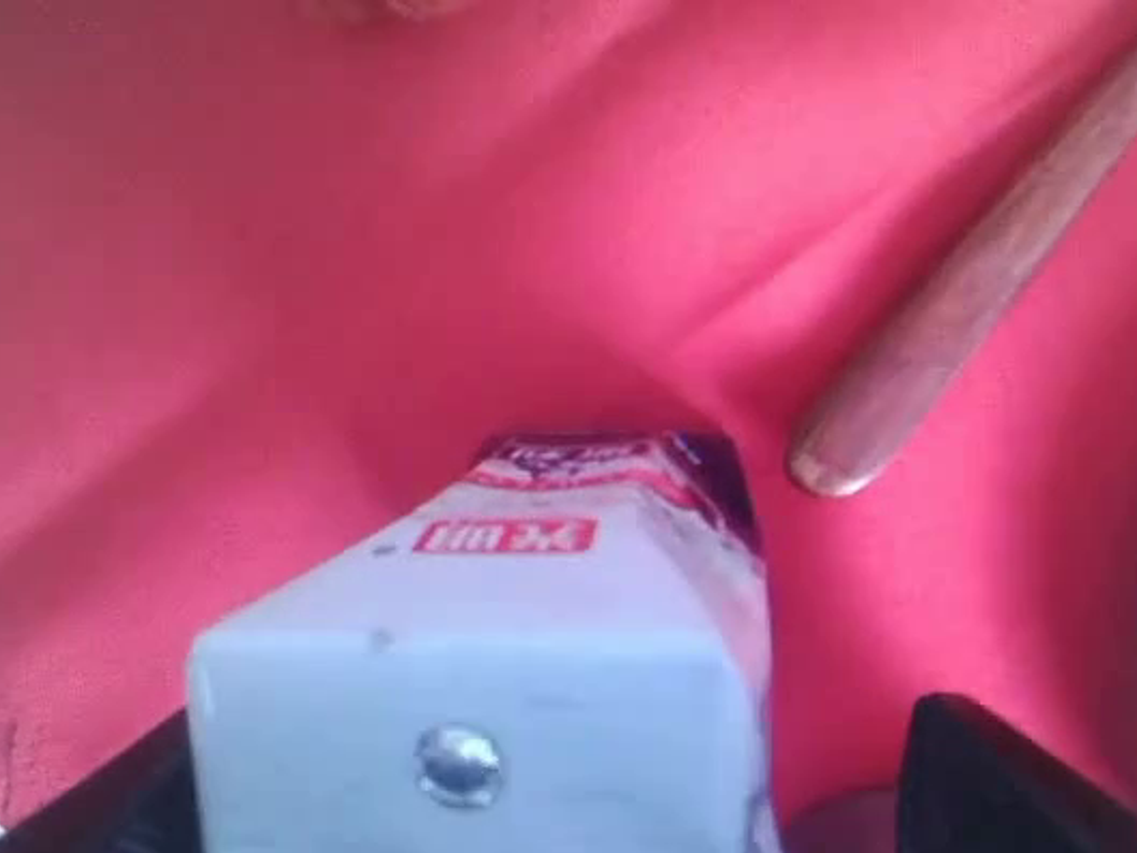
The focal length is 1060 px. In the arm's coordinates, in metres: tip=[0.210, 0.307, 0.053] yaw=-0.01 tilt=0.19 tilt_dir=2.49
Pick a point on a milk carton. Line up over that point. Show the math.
Milk carton: at (523, 733)
Where the gripper would land: (593, 770)
Offset right in the picture ≈ -0.002 m
Offset up in the picture ≈ 0.022 m
Picture right, in the arm's axes = (cos(yaw), sin(yaw)) = (cos(-0.01), sin(-0.01)) = (1.000, -0.010)
Picture up, in the arm's axes = (-sin(yaw), cos(yaw)) = (0.010, 1.000)
Move = offset right × picture right + offset up × picture up = -0.002 × (1.000, -0.010) + 0.022 × (0.010, 1.000) = (-0.002, 0.022) m
Target = tip + move = (0.210, 0.307) + (-0.002, 0.022) = (0.208, 0.329) m
Length of the move = √((-0.002)² + 0.022²) = 0.022 m
Lined up to begin with (within 0.02 m)? 0.022 ≥ 0.02, so no
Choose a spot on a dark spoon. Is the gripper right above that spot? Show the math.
Dark spoon: at (994, 282)
Where the gripper would land: (593, 770)
Offset right in the picture ≈ 0.052 m
Offset up in the picture ≈ 0.052 m
Picture right, in the arm's axes = (cos(yaw), sin(yaw)) = (cos(-0.01), sin(-0.01)) = (1.000, -0.010)
Picture up, in the arm's axes = (-sin(yaw), cos(yaw)) = (0.010, 1.000)
Move = offset right × picture right + offset up × picture up = 0.052 × (1.000, -0.010) + 0.052 × (0.010, 1.000) = (0.053, 0.051) m
Target = tip + move = (0.210, 0.307) + (0.053, 0.051) = (0.263, 0.358) m
Length of the move = √(0.053² + 0.051²) = 0.074 m
Lined up (within 0.02 m)? 0.074 ≥ 0.02, so no
